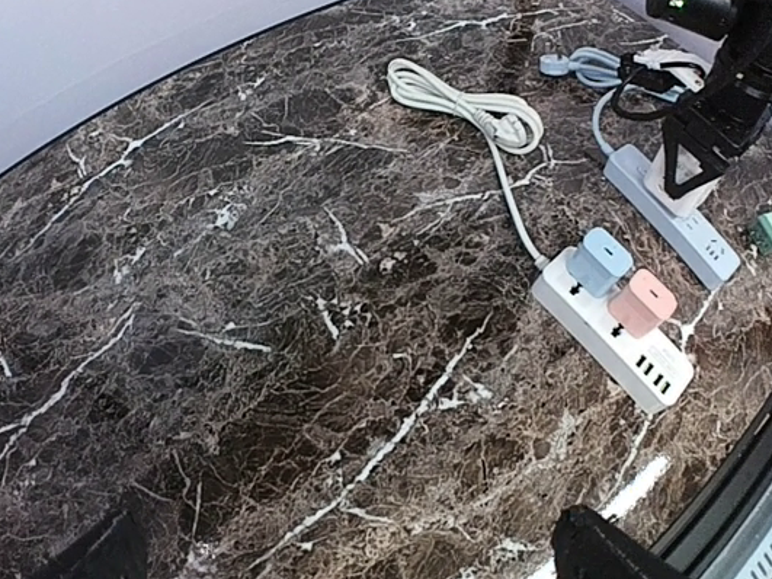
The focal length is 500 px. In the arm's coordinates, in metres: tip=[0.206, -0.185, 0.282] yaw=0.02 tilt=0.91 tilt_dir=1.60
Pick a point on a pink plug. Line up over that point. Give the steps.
Pink plug: at (644, 303)
Where the gripper would land: (358, 532)
Error right in the picture ≈ 0.217 m
Error up in the picture ≈ 0.143 m
Picture right, in the arm's axes = (cos(yaw), sin(yaw)) = (cos(0.02), sin(0.02)) = (1.000, 0.020)
Picture up, in the arm's axes = (-sin(yaw), cos(yaw)) = (-0.020, 1.000)
Move = error right × picture right + error up × picture up = 0.217 × (1.000, 0.020) + 0.143 × (-0.020, 1.000) = (0.214, 0.147) m
Goal = tip + move = (0.206, -0.185) + (0.214, 0.147) = (0.420, -0.038) m
Distance to move = √(0.214² + 0.147²) = 0.260 m
Lined up to begin with (within 0.02 m)? 0.260 ≥ 0.02, so no
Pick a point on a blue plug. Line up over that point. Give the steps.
Blue plug: at (599, 262)
Where the gripper would land: (358, 532)
Error right in the picture ≈ 0.187 m
Error up in the picture ≈ 0.178 m
Picture right, in the arm's axes = (cos(yaw), sin(yaw)) = (cos(0.02), sin(0.02)) = (1.000, 0.020)
Picture up, in the arm's axes = (-sin(yaw), cos(yaw)) = (-0.020, 1.000)
Move = error right × picture right + error up × picture up = 0.187 × (1.000, 0.020) + 0.178 × (-0.020, 1.000) = (0.183, 0.182) m
Goal = tip + move = (0.206, -0.185) + (0.183, 0.182) = (0.389, -0.003) m
Distance to move = √(0.183² + 0.182²) = 0.258 m
Lined up to begin with (within 0.02 m)? 0.258 ≥ 0.02, so no
